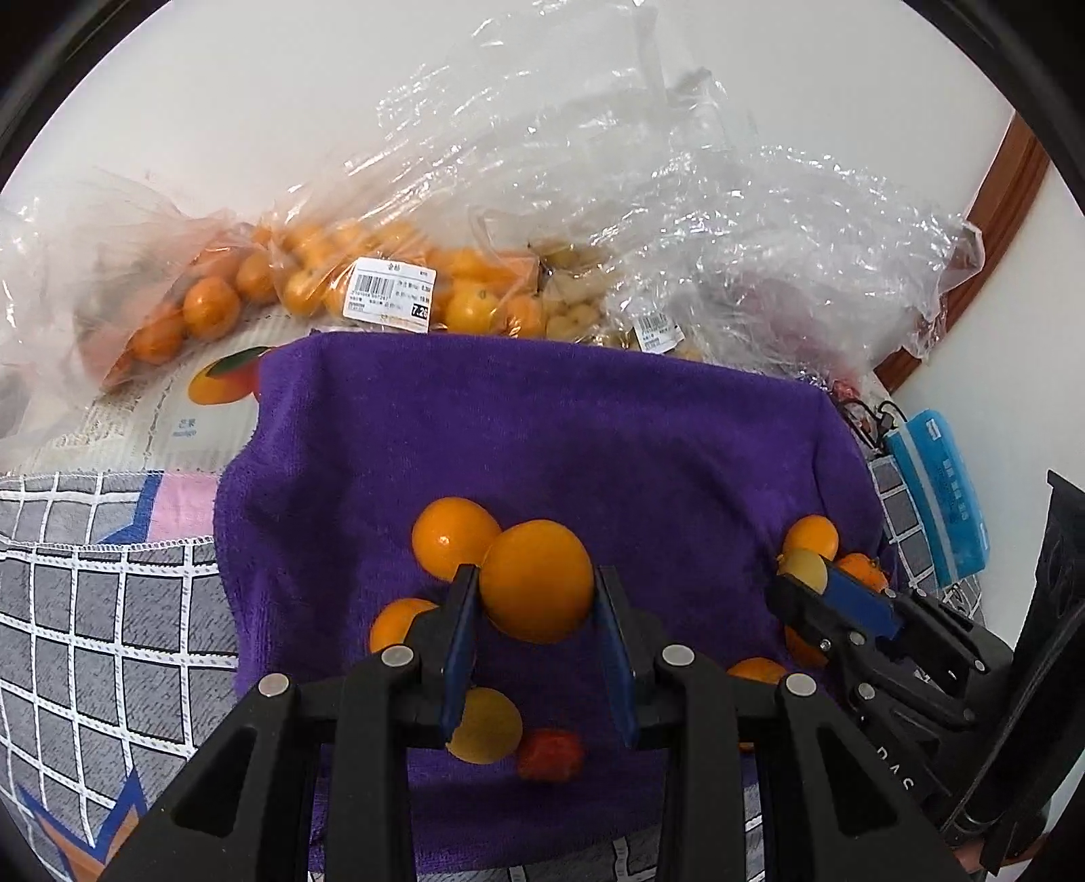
> For a two-finger grasp, how wide is the round orange fruit at pixel (x=536, y=580)? (in inches)
1.2 in
> How much distance separates the camera from the small red tomato? (in inches)
4.5 in
> If I'm looking through this camera, how far away is the purple towel? (in inches)
8.6 in
